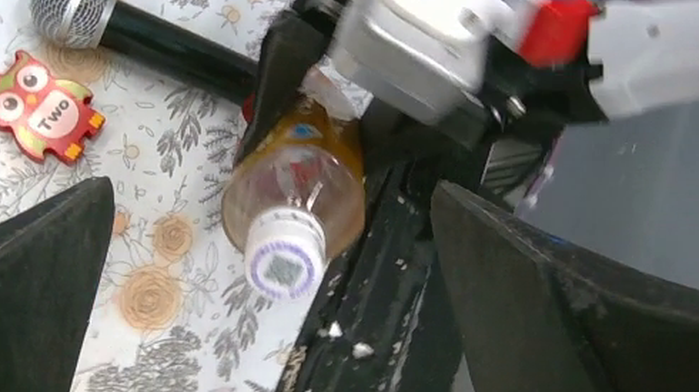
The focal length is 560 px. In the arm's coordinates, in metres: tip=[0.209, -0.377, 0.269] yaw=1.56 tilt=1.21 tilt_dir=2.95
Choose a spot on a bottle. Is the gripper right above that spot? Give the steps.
Bottle: at (294, 200)
Going straight down, the gripper lands at: (114, 253)
Gap right in the image ≈ 0.041 m
Gap up in the image ≈ 0.011 m
Image right, in the arm's axes = (cos(yaw), sin(yaw)) = (cos(1.56), sin(1.56)) = (0.011, 1.000)
Image up, in the arm's axes = (-sin(yaw), cos(yaw)) = (-1.000, 0.011)
Move = gap right × image right + gap up × image up = 0.041 × (0.011, 1.000) + 0.011 × (-1.000, 0.011) = (-0.011, 0.041) m
Goal = tip + move = (0.209, -0.377) + (-0.011, 0.041) = (0.198, -0.336) m
Distance to move = √((-0.011)² + 0.041²) = 0.042 m
Lined up (within 0.02 m)? 0.042 ≥ 0.02, so no
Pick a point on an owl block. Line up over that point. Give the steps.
Owl block: at (47, 113)
Going straight down, the gripper lands at: (114, 253)
Gap right in the image ≈ -0.052 m
Gap up in the image ≈ 0.082 m
Image right, in the arm's axes = (cos(yaw), sin(yaw)) = (cos(1.56), sin(1.56)) = (0.011, 1.000)
Image up, in the arm's axes = (-sin(yaw), cos(yaw)) = (-1.000, 0.011)
Move = gap right × image right + gap up × image up = -0.052 × (0.011, 1.000) + 0.082 × (-1.000, 0.011) = (-0.083, -0.051) m
Goal = tip + move = (0.209, -0.377) + (-0.083, -0.051) = (0.126, -0.428) m
Distance to move = √((-0.083)² + (-0.051)²) = 0.097 m
Lined up already (within 0.02 m)? 0.097 ≥ 0.02, so no
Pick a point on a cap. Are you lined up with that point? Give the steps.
Cap: at (284, 245)
Going straight down, the gripper lands at: (114, 253)
Gap right in the image ≈ 0.027 m
Gap up in the image ≈ -0.010 m
Image right, in the arm's axes = (cos(yaw), sin(yaw)) = (cos(1.56), sin(1.56)) = (0.011, 1.000)
Image up, in the arm's axes = (-sin(yaw), cos(yaw)) = (-1.000, 0.011)
Move = gap right × image right + gap up × image up = 0.027 × (0.011, 1.000) + (-0.010) × (-1.000, 0.011) = (0.010, 0.027) m
Goal = tip + move = (0.209, -0.377) + (0.010, 0.027) = (0.219, -0.350) m
Distance to move = √(0.010² + 0.027²) = 0.029 m
Lined up (within 0.02 m)? 0.029 ≥ 0.02, so no
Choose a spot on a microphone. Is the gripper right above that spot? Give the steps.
Microphone: at (76, 13)
Going straight down, the gripper lands at: (114, 253)
Gap right in the image ≈ -0.043 m
Gap up in the image ≈ 0.138 m
Image right, in the arm's axes = (cos(yaw), sin(yaw)) = (cos(1.56), sin(1.56)) = (0.011, 1.000)
Image up, in the arm's axes = (-sin(yaw), cos(yaw)) = (-1.000, 0.011)
Move = gap right × image right + gap up × image up = -0.043 × (0.011, 1.000) + 0.138 × (-1.000, 0.011) = (-0.138, -0.041) m
Goal = tip + move = (0.209, -0.377) + (-0.138, -0.041) = (0.071, -0.418) m
Distance to move = √((-0.138)² + (-0.041)²) = 0.144 m
Lined up (within 0.02 m)? 0.144 ≥ 0.02, so no
